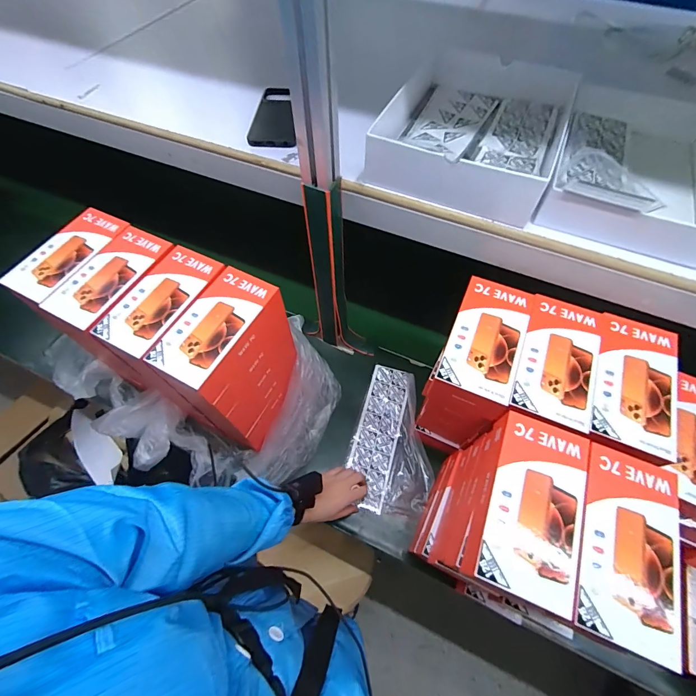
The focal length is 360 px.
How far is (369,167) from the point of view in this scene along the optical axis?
48.9cm

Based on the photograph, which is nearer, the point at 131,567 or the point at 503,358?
the point at 131,567

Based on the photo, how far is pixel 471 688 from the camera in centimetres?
111.3

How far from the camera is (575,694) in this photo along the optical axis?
110.6 centimetres

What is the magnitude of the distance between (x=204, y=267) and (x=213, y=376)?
181 mm

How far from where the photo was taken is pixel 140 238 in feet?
1.855

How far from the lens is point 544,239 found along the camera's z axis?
0.461m

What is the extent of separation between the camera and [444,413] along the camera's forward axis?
0.588 metres

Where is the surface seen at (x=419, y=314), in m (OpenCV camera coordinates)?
(0.174, -0.081, 0.868)

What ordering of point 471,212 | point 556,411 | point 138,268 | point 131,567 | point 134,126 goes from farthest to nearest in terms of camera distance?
point 134,126, point 138,268, point 471,212, point 556,411, point 131,567

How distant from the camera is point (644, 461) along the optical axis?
39.6cm

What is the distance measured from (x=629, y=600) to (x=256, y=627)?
40.1 cm

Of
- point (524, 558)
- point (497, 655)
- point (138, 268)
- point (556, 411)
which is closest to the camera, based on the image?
point (524, 558)

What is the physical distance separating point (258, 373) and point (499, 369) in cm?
35.8

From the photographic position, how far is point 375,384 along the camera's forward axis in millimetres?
802

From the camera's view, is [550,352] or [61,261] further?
[61,261]

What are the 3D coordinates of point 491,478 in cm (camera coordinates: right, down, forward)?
(16.2, 14.7, 40.1)

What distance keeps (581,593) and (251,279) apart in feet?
1.724

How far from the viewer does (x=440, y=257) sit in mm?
731

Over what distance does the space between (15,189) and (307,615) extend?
1497 mm

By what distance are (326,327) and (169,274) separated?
1.204ft

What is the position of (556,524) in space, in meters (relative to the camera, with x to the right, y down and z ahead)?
(0.213, 0.181, 0.365)

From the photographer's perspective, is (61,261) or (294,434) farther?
(294,434)
